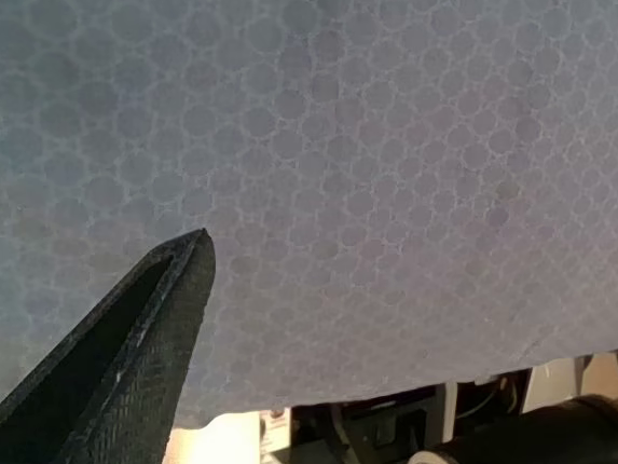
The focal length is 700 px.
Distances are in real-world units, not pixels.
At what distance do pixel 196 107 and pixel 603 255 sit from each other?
154 mm

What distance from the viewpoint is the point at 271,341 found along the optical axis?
194mm

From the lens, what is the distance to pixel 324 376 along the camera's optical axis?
0.217 m

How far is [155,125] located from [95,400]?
0.077 meters

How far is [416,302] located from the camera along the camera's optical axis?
0.209 metres

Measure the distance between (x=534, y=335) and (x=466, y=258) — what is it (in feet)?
0.208

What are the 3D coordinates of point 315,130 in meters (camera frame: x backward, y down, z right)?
(-0.165, -0.023, 0.002)

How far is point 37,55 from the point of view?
13.7 cm

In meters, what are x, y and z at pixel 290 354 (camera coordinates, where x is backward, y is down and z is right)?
(-0.201, 0.035, -0.005)

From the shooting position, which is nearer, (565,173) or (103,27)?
(103,27)

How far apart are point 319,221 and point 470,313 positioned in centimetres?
7.3

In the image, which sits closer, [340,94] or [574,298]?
[340,94]

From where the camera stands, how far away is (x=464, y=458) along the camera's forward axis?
1.590ft

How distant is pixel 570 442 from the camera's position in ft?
1.605

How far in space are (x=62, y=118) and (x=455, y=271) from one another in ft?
0.379

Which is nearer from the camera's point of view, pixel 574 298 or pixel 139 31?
pixel 139 31

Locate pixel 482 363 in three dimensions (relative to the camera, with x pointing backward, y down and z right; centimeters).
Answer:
(-24.9, 4.8, 6.4)

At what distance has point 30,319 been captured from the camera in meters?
0.160

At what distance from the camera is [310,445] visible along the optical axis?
2.369 ft

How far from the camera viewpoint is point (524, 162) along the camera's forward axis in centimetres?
19.6

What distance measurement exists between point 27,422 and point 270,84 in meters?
0.093
